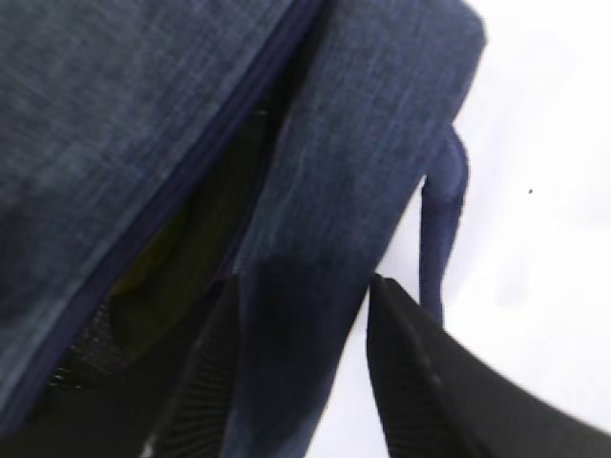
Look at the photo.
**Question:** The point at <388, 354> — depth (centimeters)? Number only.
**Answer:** 10.0

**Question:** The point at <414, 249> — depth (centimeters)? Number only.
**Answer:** 33.9

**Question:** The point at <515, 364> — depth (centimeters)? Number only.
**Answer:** 36.1

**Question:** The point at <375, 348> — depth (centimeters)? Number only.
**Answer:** 11.1

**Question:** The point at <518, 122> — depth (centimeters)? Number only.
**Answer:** 36.2

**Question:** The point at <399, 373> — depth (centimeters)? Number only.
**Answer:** 9.1

